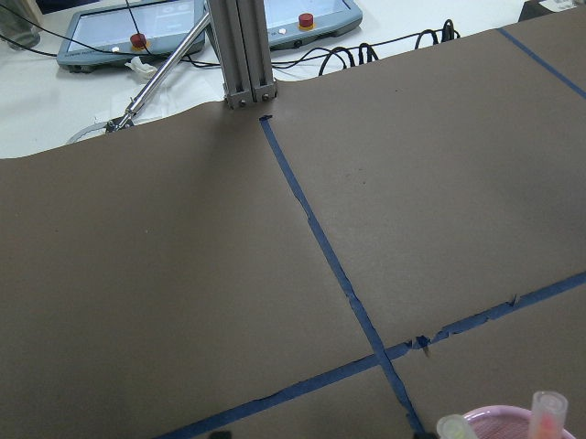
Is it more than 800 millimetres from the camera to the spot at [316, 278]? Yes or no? No
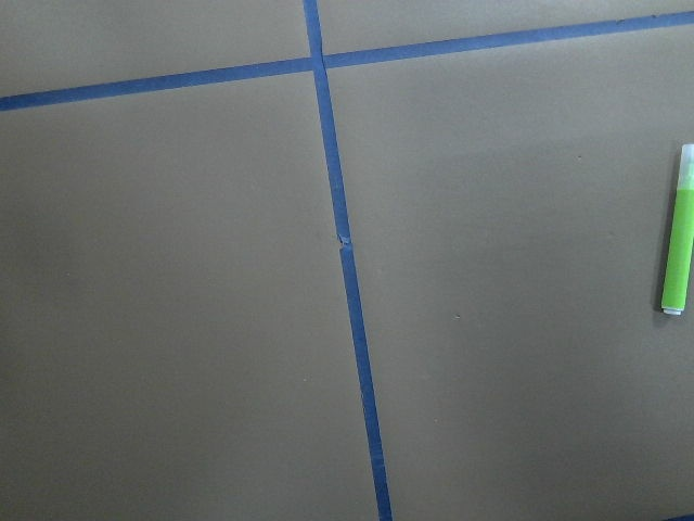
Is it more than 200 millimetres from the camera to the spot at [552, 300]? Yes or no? Yes
